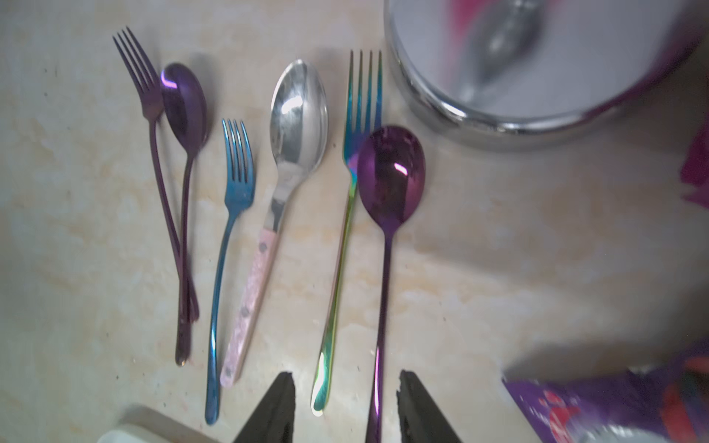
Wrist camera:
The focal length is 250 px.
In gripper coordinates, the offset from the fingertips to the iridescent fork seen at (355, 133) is 0.1 inches left, 2.6 inches up and 4.3 inches forward.
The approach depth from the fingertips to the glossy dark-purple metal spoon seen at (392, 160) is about 2.9 inches.
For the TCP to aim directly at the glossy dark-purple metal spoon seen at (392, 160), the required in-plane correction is 0.7 inches right and 2.3 inches up.
